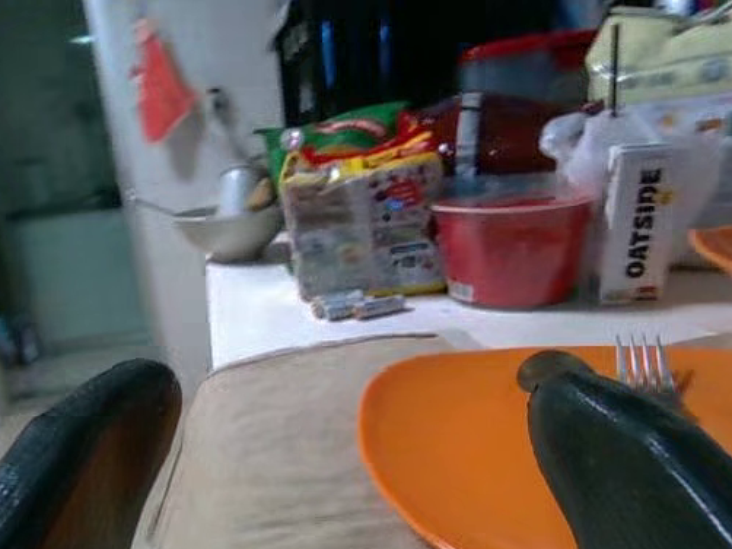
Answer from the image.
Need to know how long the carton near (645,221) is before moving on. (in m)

roughly 0.114 m

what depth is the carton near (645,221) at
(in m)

roughly 0.427 m

